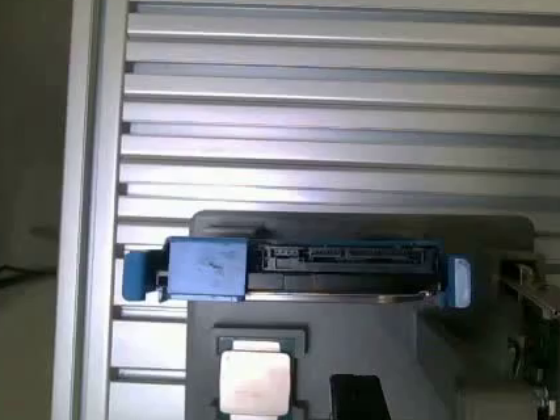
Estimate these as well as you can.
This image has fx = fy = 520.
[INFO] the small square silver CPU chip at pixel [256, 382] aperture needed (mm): 43
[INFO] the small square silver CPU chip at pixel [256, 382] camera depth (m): 0.30
